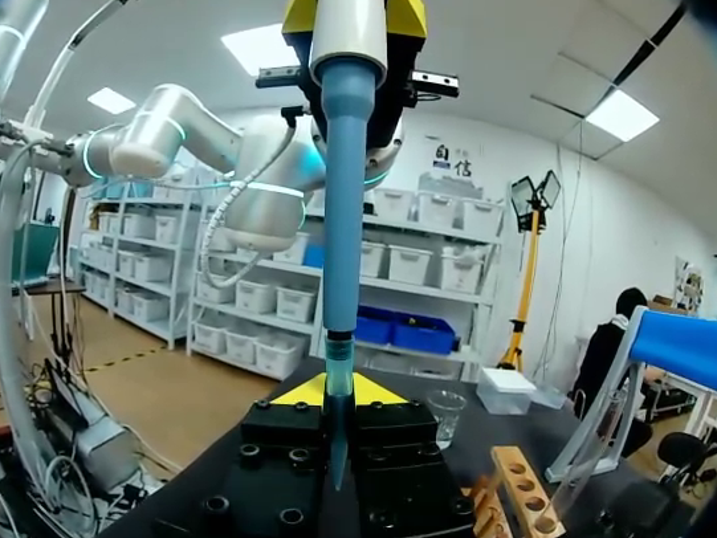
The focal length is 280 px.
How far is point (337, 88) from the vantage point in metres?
0.066

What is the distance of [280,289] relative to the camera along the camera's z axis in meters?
1.989

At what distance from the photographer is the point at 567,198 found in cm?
212.8

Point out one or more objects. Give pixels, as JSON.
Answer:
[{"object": "test tube", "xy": [333, 363]}]

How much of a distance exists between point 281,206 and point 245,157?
0.263 ft

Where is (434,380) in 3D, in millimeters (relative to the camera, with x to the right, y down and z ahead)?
(198, 287, 664)

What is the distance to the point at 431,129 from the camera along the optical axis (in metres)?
2.345

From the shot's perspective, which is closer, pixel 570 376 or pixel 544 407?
pixel 544 407

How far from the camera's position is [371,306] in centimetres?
237.4

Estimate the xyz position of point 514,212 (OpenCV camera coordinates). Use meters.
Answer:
(1.386, -0.498, 2.164)

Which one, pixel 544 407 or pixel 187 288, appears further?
pixel 187 288

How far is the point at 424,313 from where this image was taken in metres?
2.332

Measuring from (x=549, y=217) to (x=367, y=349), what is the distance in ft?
6.608

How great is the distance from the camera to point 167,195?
2.144m

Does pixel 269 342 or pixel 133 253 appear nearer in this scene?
pixel 269 342

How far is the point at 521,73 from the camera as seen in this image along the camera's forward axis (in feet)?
4.742

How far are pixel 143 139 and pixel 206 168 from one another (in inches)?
86.27

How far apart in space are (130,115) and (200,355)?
350.9 centimetres
